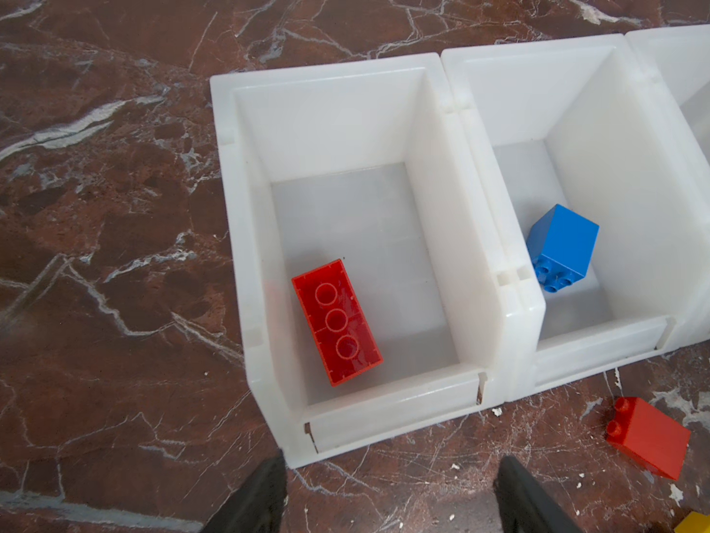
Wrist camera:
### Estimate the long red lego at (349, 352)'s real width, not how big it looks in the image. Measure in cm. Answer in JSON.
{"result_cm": 3.1}

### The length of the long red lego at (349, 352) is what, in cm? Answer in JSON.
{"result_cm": 6.4}

